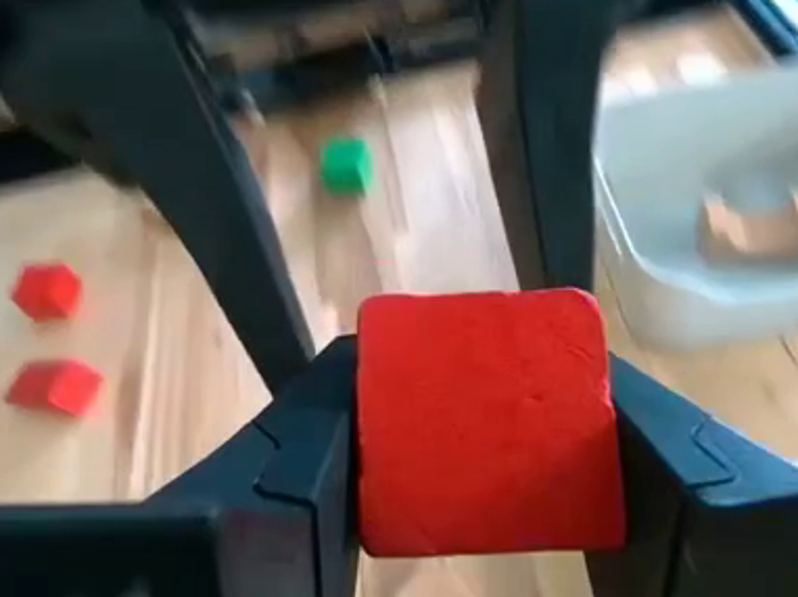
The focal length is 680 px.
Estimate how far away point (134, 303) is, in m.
0.479
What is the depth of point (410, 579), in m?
0.337
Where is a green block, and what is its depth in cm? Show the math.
Pixel: (347, 165)
Edge pixels: (345, 138), (345, 193)
Apparent span = 193 - 138 = 55 px
True span ≈ 4.2 cm
Distance from the camera = focal length · true span / apparent span = 680 · 4.2 / 55 = 51.9 cm
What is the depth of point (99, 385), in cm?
44.0
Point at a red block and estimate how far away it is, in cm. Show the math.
Pixel: (491, 479)
Edge pixels: (359, 428), (616, 418)
Apparent span = √((616 - 359)² + (428 - 418)²) = 257 px
True span ≈ 3.0 cm
Distance from the camera = focal length · true span / apparent span = 680 · 3.0 / 257 = 7.9 cm
